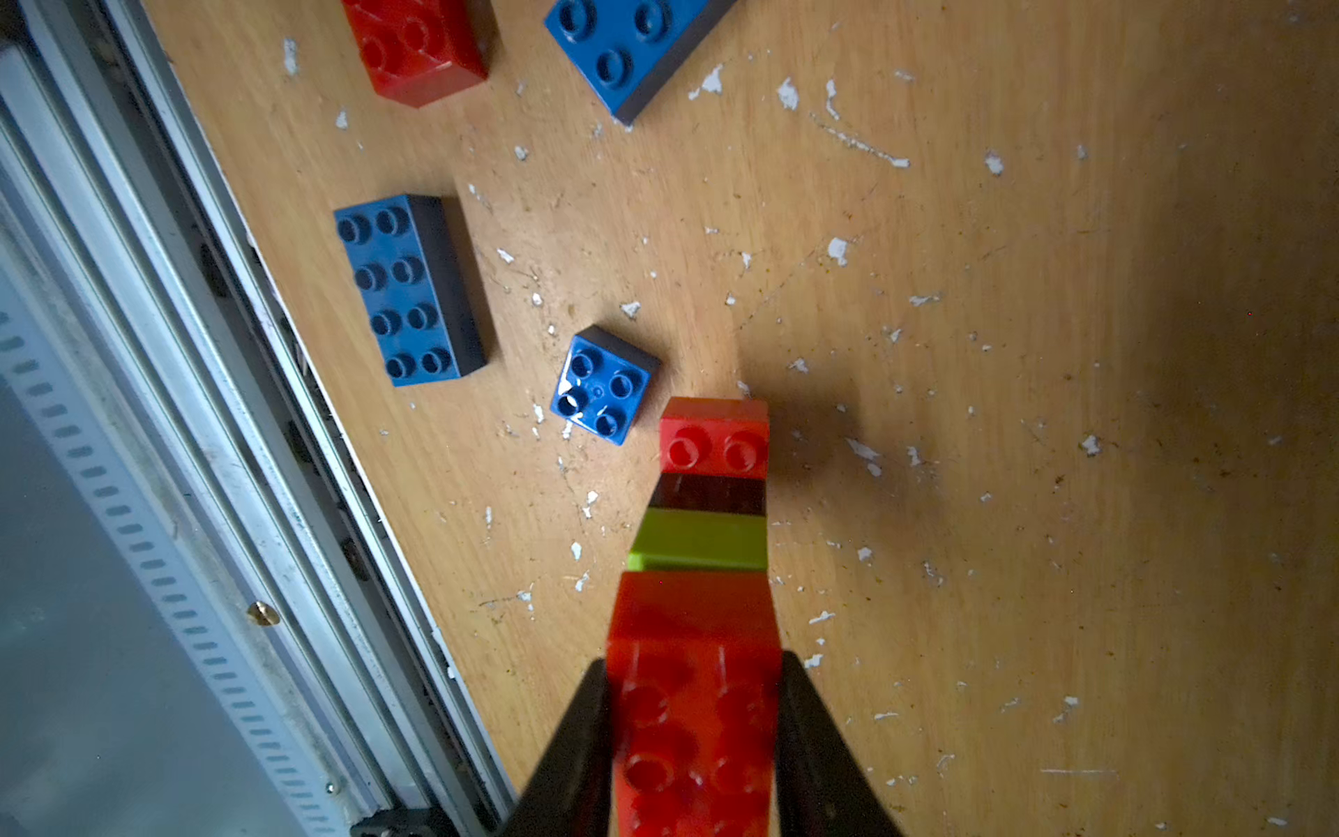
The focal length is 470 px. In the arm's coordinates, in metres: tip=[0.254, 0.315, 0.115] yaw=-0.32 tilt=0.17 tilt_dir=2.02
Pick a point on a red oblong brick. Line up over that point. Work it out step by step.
Red oblong brick: at (690, 615)
Spot straight below the gripper: (681, 682)
Gap right in the image ~ 0.001 m
Gap up in the image ~ 0.018 m
Image right, in the arm's axes = (cos(yaw), sin(yaw)) = (cos(-0.32), sin(-0.32)) = (0.949, -0.315)
Image up, in the arm's axes = (-sin(yaw), cos(yaw)) = (0.315, 0.949)
Move = gap right * image right + gap up * image up = 0.001 * (0.949, -0.315) + 0.018 * (0.315, 0.949) = (0.007, 0.017) m
New position = tip + move = (0.254, 0.315) + (0.007, 0.017) = (0.261, 0.332) m
Length of the move = sqrt(0.007**2 + 0.017**2) = 0.018 m
Lined up before the move (within 0.02 m)? 0.018 < 0.02, so yes
